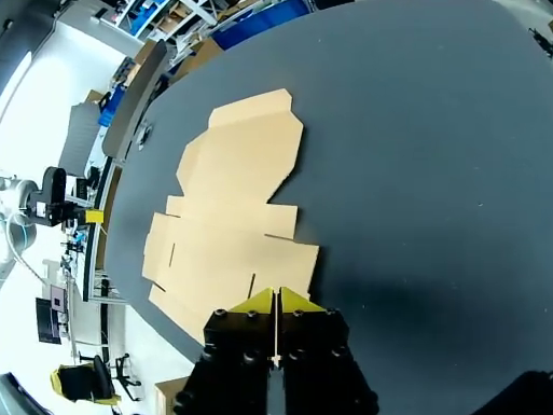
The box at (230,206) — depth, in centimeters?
31.7
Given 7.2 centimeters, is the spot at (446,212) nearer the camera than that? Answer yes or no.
No
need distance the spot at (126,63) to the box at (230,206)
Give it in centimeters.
366.2
